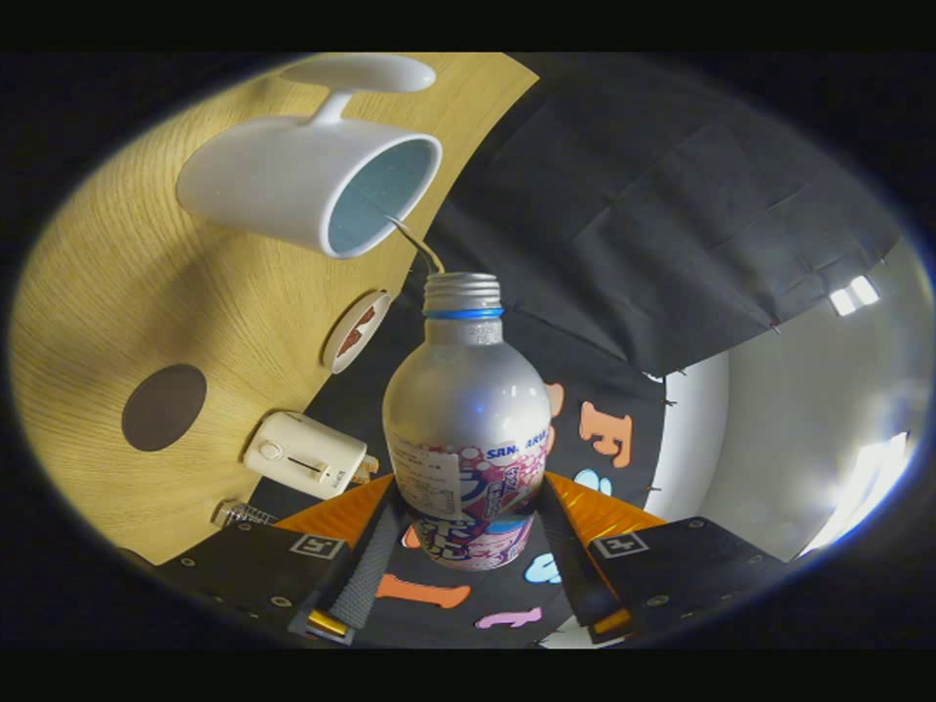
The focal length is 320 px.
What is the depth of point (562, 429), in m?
0.98
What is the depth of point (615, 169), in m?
0.57
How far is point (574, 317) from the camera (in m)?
1.01
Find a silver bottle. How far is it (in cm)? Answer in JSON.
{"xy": [464, 396], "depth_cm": 9.9}
